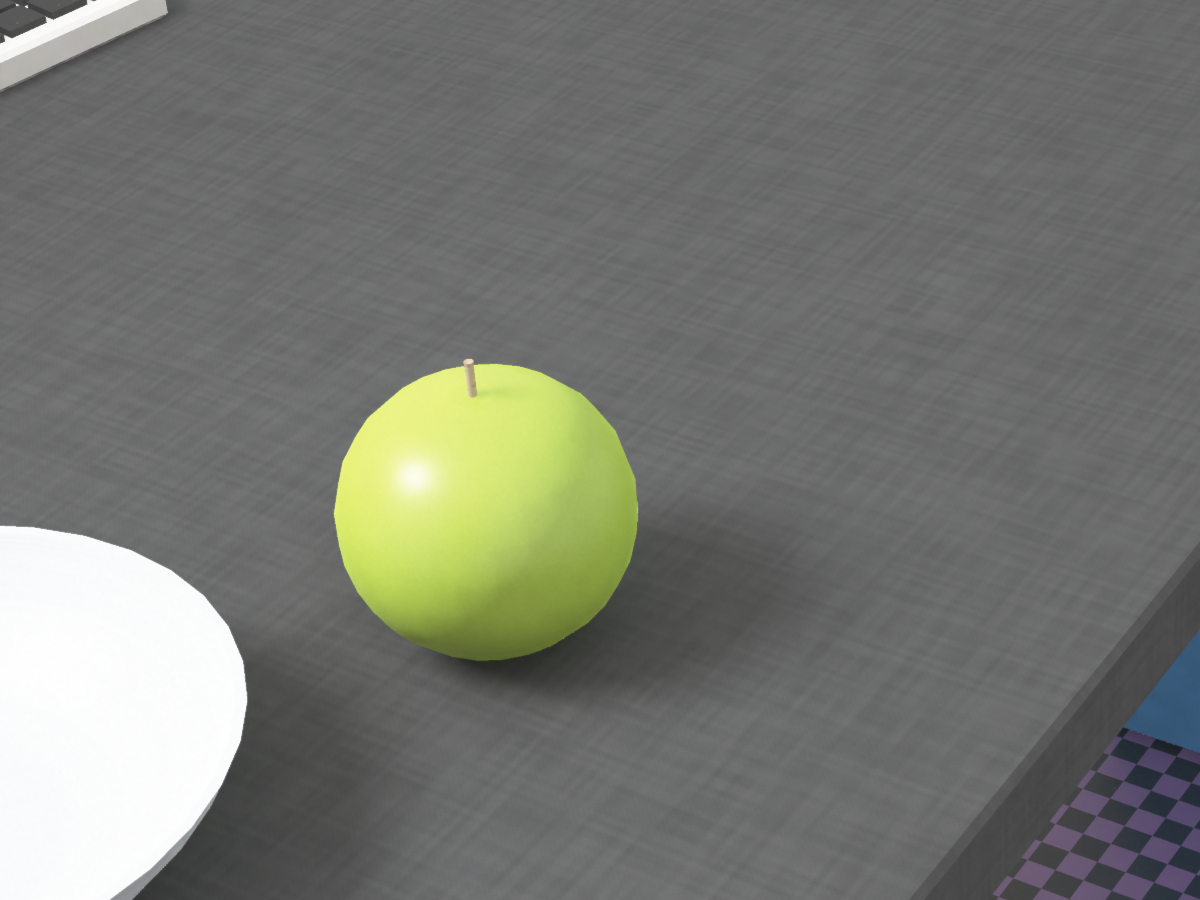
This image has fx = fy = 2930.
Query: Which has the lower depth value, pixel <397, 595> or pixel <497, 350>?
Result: Pixel <397, 595>
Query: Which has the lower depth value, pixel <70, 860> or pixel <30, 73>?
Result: Pixel <70, 860>
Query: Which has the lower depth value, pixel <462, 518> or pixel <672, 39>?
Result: Pixel <462, 518>
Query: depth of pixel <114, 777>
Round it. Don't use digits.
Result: Twenty-nine inches
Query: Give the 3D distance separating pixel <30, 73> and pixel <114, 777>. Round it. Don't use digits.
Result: Seventeen inches
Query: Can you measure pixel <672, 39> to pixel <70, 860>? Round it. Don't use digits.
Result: Eighteen inches
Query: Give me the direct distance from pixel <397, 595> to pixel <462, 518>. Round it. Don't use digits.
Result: One inch
